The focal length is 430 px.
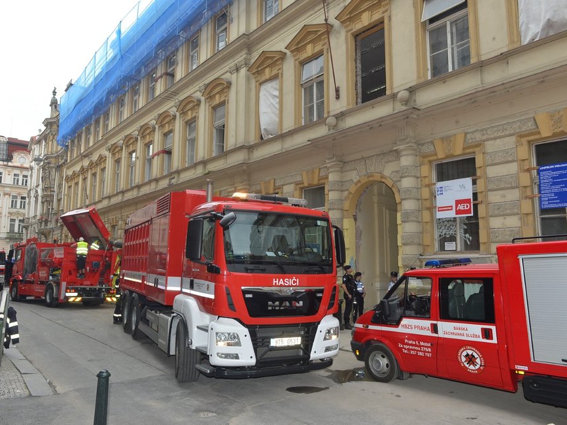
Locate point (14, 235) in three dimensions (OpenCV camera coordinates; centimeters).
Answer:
(-3826, 322, 6074)

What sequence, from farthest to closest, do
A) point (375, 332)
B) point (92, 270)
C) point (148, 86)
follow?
point (148, 86)
point (92, 270)
point (375, 332)

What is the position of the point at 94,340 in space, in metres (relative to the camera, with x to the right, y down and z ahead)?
(-4.42, 3.01, 10.04)

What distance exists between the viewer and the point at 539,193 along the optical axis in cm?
942

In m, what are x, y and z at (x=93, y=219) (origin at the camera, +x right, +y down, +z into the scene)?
(-7.49, 0.27, 16.95)

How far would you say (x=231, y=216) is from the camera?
6101 mm

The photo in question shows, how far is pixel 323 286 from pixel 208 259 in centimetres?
179

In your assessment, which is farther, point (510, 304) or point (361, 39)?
point (361, 39)

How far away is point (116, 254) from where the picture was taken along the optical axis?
17.1 m

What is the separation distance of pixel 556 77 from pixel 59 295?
16735 mm

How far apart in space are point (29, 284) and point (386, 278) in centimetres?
1499

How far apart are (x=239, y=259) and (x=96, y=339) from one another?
612 cm

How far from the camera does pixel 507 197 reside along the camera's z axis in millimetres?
9832

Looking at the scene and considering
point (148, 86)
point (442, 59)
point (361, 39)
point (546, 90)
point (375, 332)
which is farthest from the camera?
point (148, 86)

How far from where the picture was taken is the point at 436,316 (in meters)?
6.20

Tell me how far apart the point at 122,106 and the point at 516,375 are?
98.4ft

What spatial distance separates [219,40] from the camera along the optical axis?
20338 mm

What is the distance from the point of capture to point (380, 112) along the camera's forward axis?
12.7 meters

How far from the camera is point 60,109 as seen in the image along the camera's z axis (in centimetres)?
3889

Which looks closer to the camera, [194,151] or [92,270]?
[92,270]

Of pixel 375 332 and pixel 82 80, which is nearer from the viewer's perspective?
pixel 375 332

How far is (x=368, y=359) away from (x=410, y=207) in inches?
211

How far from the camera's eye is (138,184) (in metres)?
25.8
